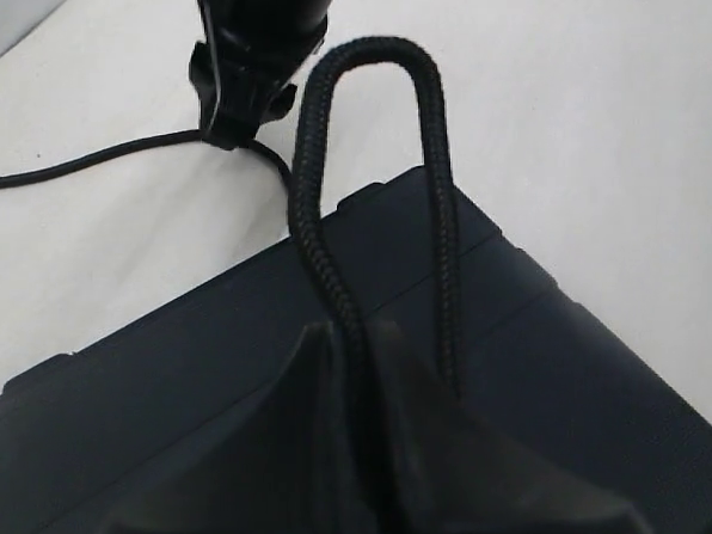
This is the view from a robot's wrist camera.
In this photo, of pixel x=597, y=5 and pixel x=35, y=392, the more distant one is pixel x=597, y=5.
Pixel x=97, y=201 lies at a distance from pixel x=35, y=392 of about 6.7 in.
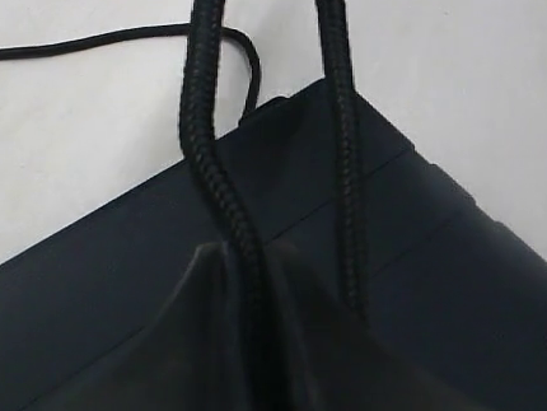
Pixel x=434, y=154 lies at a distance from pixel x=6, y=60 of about 11.4 in.
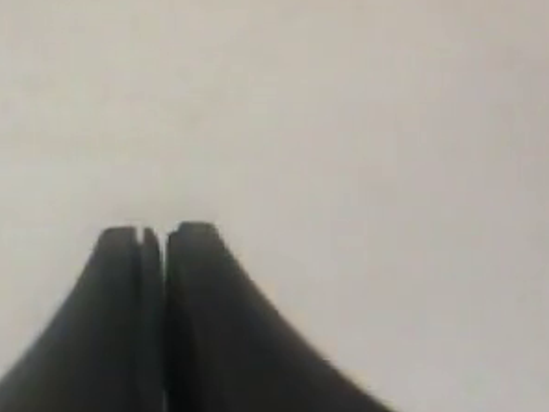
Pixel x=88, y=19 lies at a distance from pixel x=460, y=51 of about 7.4 in.
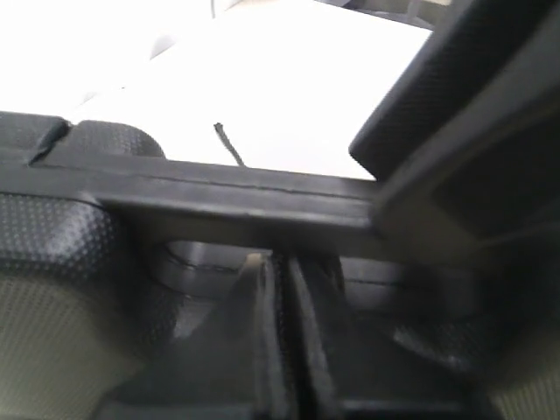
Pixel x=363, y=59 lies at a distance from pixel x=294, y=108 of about 7.3 in.
